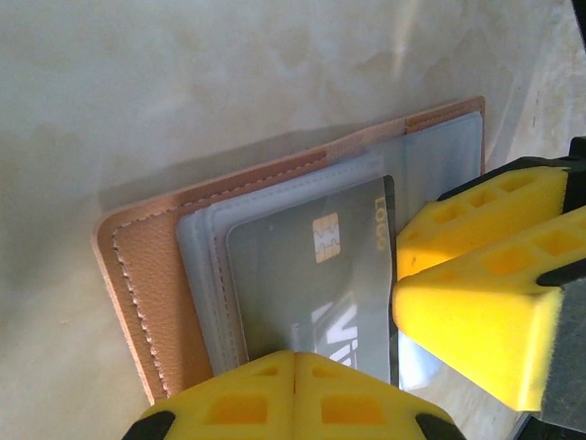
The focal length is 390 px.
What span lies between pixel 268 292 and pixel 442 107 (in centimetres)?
10.6

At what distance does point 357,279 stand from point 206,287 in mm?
49

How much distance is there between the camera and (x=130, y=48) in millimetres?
73

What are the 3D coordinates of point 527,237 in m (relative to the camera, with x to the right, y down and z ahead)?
(0.059, 0.005, 0.098)

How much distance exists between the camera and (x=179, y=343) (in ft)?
0.275

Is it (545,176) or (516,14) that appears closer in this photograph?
(545,176)

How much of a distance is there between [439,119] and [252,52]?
0.089 meters

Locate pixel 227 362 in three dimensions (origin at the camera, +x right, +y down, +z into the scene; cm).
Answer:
(-1.5, 3.3, 8.9)

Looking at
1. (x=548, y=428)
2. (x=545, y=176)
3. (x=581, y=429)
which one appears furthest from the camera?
(x=548, y=428)

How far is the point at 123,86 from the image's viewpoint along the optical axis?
0.073 meters

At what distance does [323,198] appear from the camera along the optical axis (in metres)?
0.104

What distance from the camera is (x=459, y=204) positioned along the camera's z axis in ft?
0.437

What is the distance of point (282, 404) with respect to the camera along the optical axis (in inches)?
2.61

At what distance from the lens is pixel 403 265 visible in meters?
0.126

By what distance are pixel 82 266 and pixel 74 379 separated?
2.2 centimetres

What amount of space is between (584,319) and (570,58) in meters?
0.258

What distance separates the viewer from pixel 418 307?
103 millimetres

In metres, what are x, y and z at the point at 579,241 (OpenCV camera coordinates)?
(0.066, 0.005, 0.089)

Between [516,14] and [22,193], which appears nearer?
[22,193]

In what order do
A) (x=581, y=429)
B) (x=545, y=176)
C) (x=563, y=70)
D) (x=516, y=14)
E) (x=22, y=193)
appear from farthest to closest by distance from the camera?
1. (x=563, y=70)
2. (x=516, y=14)
3. (x=545, y=176)
4. (x=581, y=429)
5. (x=22, y=193)

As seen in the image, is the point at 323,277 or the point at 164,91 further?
the point at 323,277

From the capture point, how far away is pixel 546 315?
0.080 m

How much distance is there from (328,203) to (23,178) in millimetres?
69
